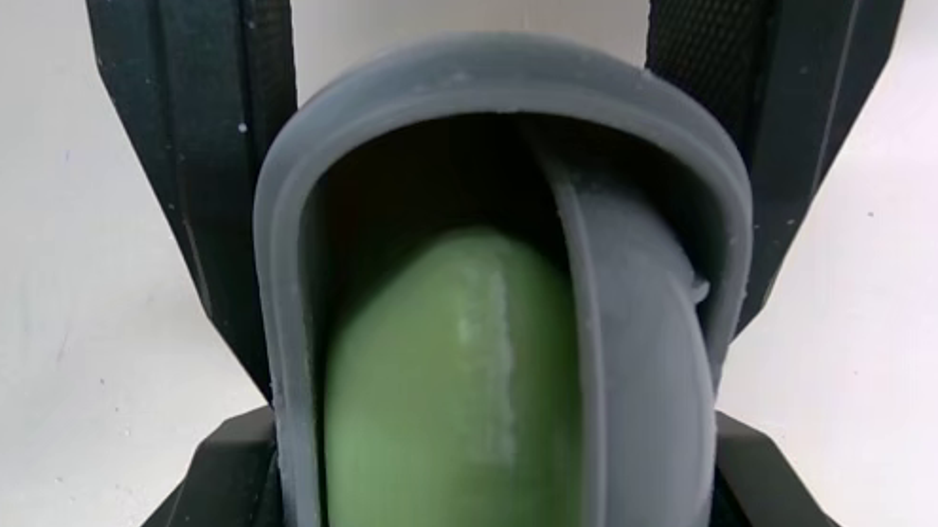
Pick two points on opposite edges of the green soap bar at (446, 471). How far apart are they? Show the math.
Physical span ≈ 2.1 cm
Opposite edges: (326, 471), (578, 471)
Span in pixels = 578 - 326 = 252 px
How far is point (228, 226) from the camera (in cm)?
6.4
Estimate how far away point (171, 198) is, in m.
0.066
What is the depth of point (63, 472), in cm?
13.7
